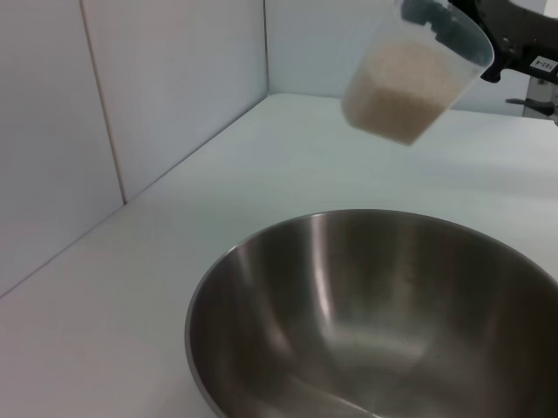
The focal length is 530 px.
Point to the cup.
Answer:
(410, 78)

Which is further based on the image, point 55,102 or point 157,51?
point 157,51

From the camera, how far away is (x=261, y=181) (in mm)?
636

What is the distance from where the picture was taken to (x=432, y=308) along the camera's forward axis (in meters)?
0.399

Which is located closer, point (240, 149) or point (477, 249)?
point (477, 249)

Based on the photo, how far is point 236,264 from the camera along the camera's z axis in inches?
14.71

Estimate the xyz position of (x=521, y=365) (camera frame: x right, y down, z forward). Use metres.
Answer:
(0.158, 0.099, 0.342)

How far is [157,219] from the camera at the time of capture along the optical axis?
57.3 cm

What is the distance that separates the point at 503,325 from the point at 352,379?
108 mm

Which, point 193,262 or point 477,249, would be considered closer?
point 477,249

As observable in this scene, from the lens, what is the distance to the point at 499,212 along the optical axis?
1.821 ft

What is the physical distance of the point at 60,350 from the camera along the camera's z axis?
1.363 feet

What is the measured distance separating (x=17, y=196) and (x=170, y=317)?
171 millimetres

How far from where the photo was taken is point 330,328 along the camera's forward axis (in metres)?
0.410

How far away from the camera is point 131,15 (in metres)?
0.554

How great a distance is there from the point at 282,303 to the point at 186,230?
0.187 metres

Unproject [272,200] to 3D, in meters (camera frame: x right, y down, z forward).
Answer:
(-0.001, -0.012, 0.597)

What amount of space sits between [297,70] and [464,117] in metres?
0.274
